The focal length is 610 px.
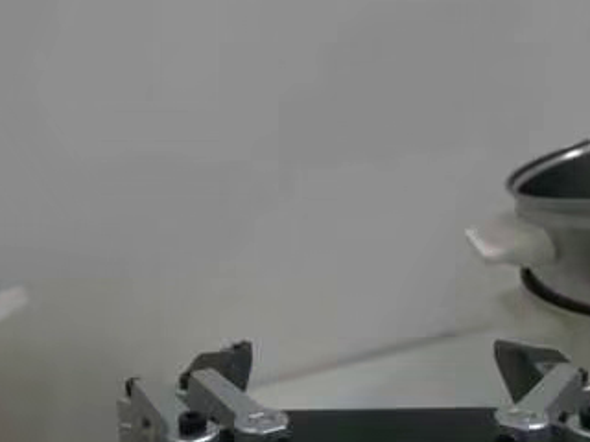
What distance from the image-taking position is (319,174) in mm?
718

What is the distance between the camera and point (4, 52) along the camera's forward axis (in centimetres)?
72.5

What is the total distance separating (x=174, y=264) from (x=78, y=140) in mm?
184

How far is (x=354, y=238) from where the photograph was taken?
2.389ft

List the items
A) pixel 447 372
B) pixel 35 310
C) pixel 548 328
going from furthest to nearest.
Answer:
pixel 35 310 > pixel 447 372 > pixel 548 328

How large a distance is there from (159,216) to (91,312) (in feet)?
0.494

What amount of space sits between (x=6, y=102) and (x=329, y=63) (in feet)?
1.254

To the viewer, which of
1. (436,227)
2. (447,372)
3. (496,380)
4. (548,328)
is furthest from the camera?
(436,227)

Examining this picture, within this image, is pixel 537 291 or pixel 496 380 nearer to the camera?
pixel 537 291

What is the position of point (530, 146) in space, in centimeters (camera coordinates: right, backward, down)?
(27.7, -69.1, -8.8)

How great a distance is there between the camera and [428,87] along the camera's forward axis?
68.8 cm

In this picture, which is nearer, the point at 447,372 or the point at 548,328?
the point at 548,328

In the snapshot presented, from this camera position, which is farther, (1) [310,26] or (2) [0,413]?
(2) [0,413]

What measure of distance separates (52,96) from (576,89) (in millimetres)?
611

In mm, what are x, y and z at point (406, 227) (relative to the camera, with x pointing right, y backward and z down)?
(135, -721, 8)

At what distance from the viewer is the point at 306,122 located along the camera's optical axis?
70.8cm

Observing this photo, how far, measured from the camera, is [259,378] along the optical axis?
76.8 centimetres

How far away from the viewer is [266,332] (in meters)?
0.758

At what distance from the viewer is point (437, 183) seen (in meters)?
0.708

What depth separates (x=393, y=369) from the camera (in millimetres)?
696

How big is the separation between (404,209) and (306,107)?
16.6 centimetres

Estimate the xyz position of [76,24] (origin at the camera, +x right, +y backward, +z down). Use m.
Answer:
(-0.250, -0.712, -0.226)

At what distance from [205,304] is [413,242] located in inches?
10.48
